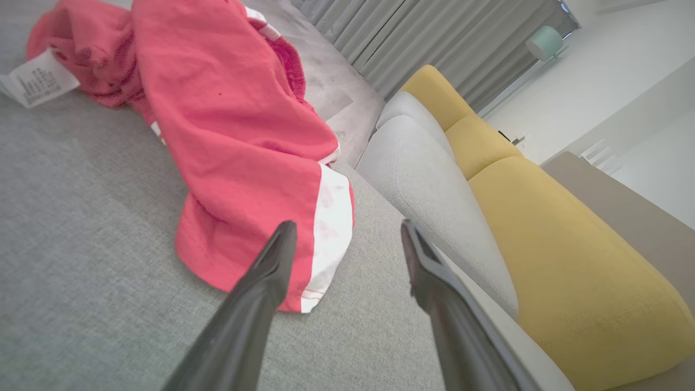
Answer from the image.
i need the depth for point (136, 232)
[mm] No need to be exact. 149 mm
Guess how far point (331, 93) is from the lens. [mm] No need to be exact. 1954 mm
Quick check: how far is point (136, 232) from point (178, 125)? [mm] No need to be exact. 66 mm
How far from the camera would you say point (178, 125) is? [mm] No need to be exact. 152 mm
depth from camera for point (432, 106)
[mm] No need to be exact. 2632 mm
